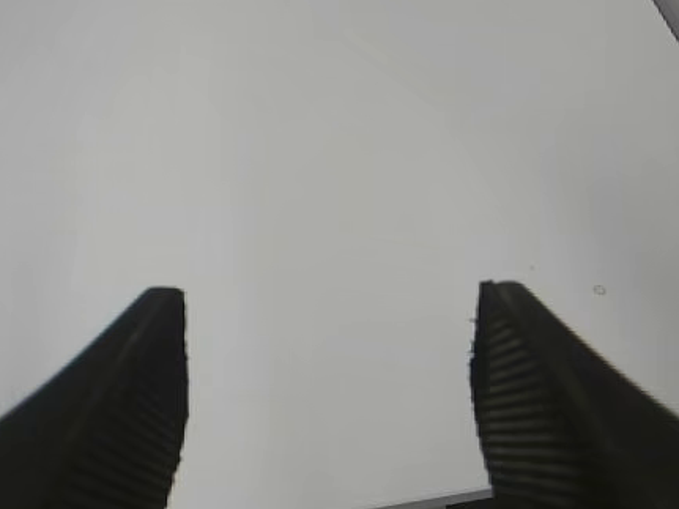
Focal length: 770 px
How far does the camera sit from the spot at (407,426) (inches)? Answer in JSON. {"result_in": 14.0}
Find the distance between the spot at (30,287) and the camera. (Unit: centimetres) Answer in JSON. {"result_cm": 38.2}
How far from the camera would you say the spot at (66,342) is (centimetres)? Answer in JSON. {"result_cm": 36.8}
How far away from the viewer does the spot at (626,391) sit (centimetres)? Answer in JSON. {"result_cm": 8.9}
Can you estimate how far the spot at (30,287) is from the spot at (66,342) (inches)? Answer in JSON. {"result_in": 1.4}
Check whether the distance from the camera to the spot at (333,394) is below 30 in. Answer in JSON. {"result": true}
